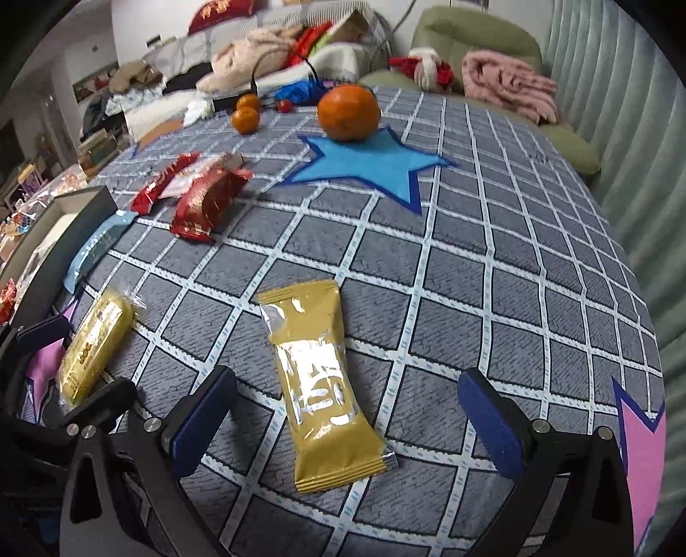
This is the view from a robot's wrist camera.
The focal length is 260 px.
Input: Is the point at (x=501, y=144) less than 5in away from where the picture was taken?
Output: nope
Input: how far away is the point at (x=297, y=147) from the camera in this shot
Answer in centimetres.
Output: around 23.6cm
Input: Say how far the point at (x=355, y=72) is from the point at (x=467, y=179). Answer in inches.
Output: around 34.9in
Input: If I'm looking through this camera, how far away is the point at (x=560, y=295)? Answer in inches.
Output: around 5.4in
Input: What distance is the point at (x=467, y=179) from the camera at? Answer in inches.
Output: around 8.1in
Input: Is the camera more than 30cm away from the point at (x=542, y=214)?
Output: nope
